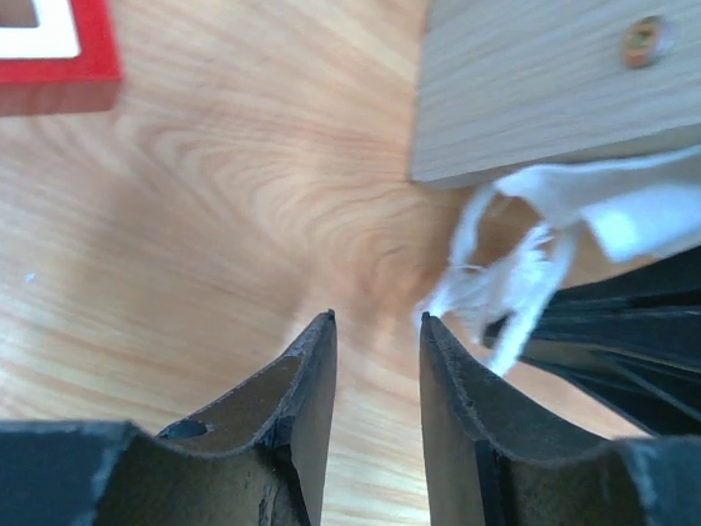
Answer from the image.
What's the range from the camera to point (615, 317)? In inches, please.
Roughly 5.6 inches.
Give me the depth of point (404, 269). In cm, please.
It's 20.7 centimetres away.
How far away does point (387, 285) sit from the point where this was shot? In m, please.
0.203 metres.
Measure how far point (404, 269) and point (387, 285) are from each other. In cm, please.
roughly 1.0 centimetres
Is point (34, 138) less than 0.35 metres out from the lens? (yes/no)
yes
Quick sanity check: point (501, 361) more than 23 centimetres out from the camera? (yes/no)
no
